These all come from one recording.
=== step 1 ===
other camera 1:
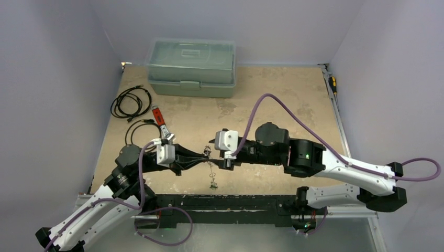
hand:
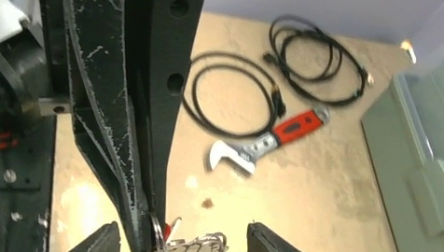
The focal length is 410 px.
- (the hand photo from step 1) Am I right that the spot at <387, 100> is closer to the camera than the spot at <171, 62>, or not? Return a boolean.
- false
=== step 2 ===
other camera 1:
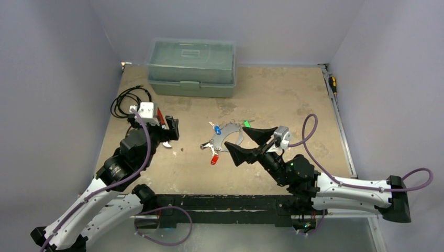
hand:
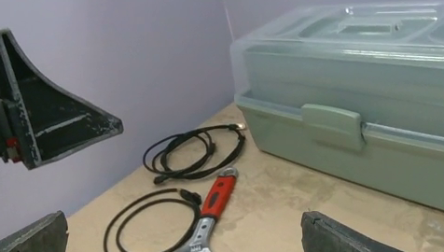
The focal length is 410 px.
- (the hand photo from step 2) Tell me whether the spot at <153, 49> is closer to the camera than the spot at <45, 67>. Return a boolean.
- false
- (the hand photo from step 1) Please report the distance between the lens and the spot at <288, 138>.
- Close to 64.2 centimeters.
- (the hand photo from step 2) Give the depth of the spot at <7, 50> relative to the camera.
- The depth is 27.1 centimeters.
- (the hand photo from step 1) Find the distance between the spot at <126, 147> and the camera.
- The depth is 17.7 centimeters.
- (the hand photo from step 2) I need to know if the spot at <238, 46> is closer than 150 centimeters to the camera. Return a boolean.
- true
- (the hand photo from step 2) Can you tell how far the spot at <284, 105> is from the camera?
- Somewhere near 65.4 centimeters.
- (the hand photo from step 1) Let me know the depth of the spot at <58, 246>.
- About 44.5 centimeters from the camera.
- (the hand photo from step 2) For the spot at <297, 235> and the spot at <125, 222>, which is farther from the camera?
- The spot at <125, 222> lies farther out.
